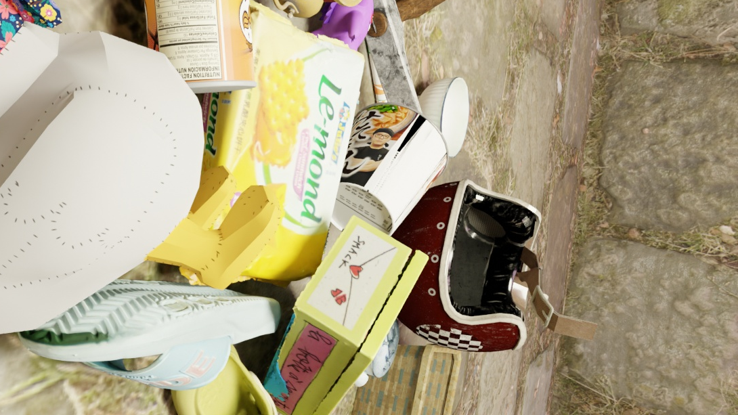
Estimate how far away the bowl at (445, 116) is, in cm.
91.6
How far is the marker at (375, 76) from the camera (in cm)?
79.4
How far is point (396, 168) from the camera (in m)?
0.638
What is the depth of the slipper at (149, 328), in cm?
47.1
